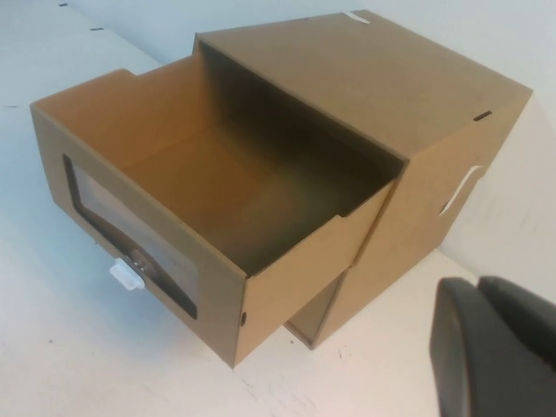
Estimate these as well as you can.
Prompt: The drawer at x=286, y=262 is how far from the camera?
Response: 397 mm

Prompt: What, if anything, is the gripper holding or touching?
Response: The visible part of the gripper does not appear to be holding or touching anything.

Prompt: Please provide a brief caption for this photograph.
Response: Open cardboard drawer box on a white surface

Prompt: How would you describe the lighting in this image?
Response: The scene is brightly lit, although the interior of the cardboard unit lies in shadow.

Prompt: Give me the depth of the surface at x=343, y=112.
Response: 517 mm

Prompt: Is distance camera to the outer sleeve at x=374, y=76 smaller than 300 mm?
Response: no

